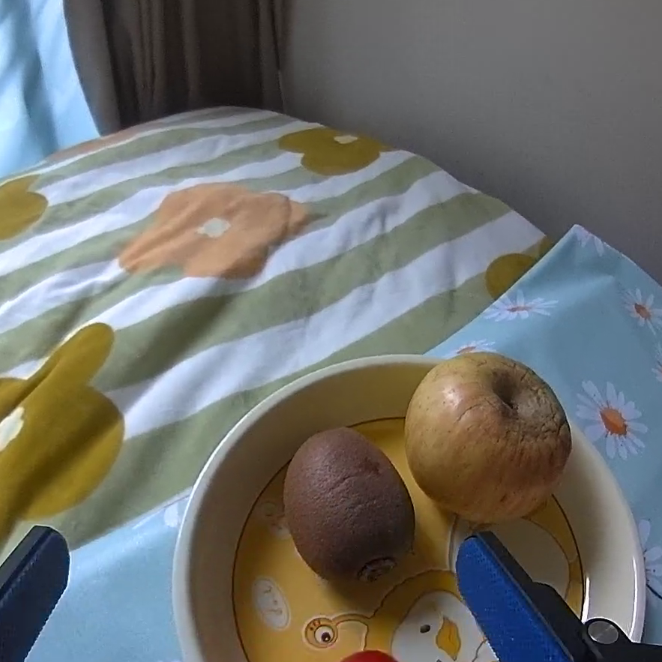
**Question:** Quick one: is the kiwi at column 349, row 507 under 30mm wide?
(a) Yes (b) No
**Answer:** (b) No

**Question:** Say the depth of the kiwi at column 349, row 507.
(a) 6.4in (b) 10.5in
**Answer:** (a) 6.4in

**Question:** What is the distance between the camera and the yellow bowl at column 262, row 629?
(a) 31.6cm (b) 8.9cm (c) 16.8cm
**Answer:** (c) 16.8cm

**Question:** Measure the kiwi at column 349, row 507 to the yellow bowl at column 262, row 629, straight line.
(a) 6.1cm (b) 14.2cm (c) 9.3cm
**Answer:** (a) 6.1cm

